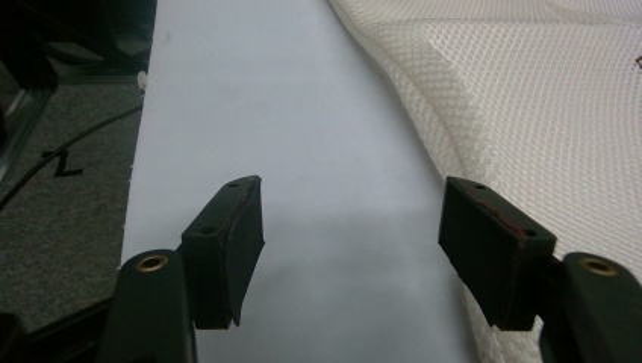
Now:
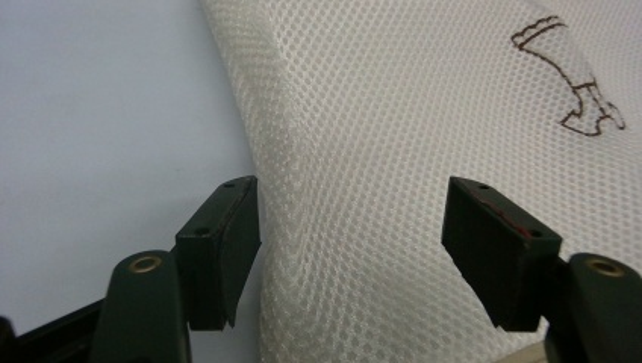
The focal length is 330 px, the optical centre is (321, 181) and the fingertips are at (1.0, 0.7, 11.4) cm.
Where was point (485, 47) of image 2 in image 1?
[612, 68]
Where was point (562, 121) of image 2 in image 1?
out of view
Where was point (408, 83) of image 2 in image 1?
[548, 96]
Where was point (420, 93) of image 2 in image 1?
[559, 104]
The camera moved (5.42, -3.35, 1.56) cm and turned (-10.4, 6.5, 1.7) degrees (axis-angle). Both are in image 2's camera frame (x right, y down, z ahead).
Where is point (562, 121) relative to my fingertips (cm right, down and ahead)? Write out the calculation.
Same point in image 1: out of view, so can't triangulate
Depth ≈ 18.1 cm
Right of the camera ≈ 13.4 cm
Down from the camera ≈ -3.3 cm
From the fingertips = (right, down, depth) - fingertips = (13.4, -3.3, 18.1) - (1.0, 0.7, 11.4) = (12.4, -4.0, 6.7) cm
Between the fingers? no
